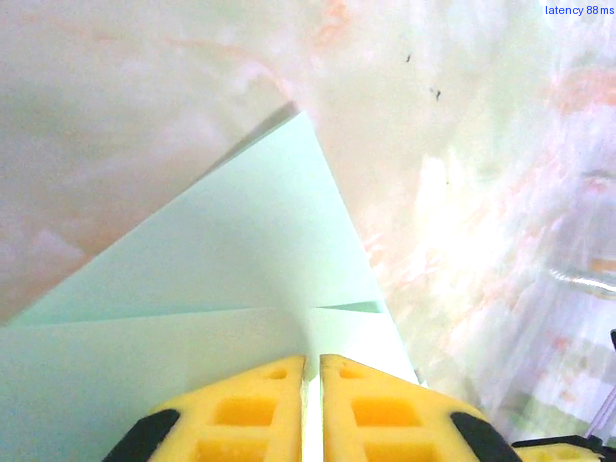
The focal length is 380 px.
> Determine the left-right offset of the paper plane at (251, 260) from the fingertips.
For the paper plane at (251, 260): 0.013 m left.
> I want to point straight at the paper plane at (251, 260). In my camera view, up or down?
Go up.
